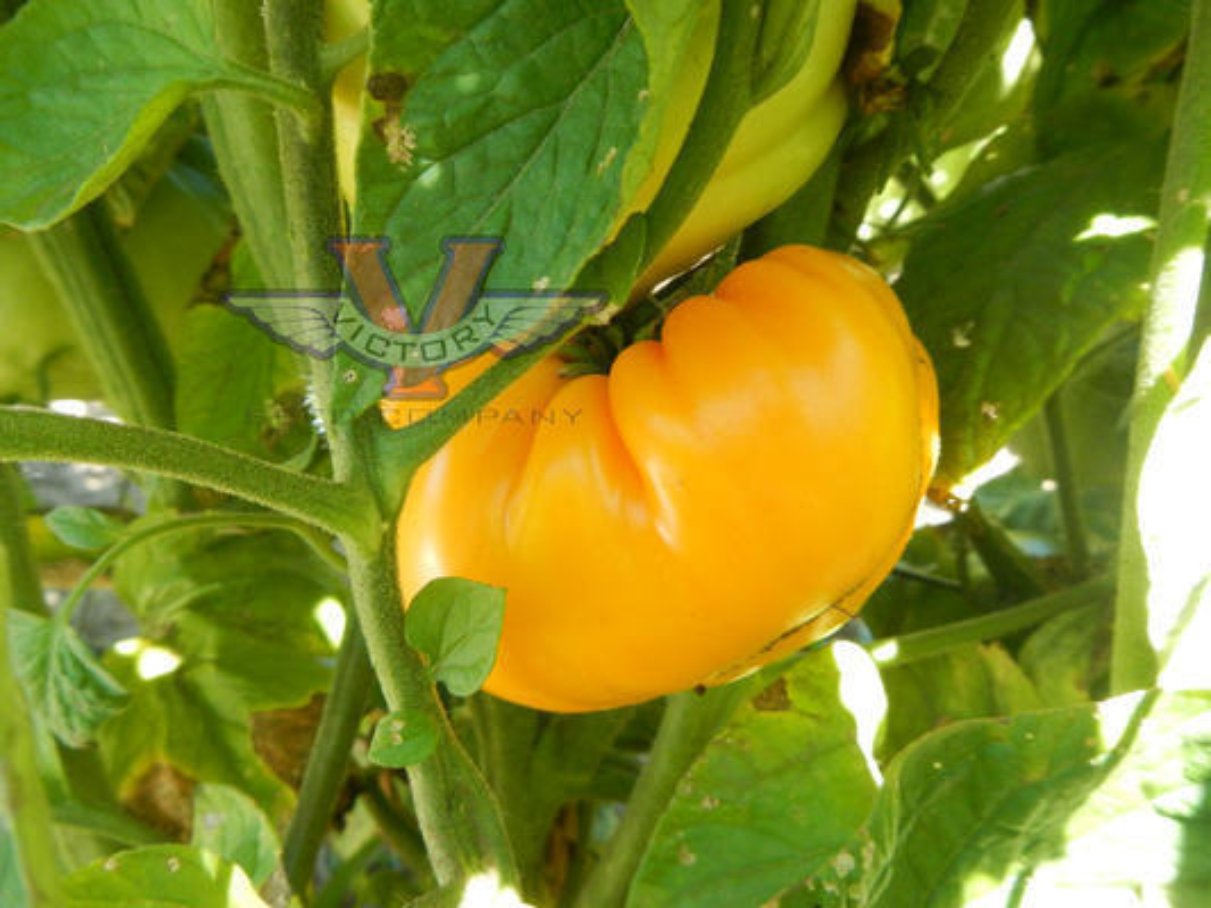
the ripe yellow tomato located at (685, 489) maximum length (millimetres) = 105
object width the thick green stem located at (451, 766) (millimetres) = 10
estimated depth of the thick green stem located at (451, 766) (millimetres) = 291
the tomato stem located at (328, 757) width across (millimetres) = 9
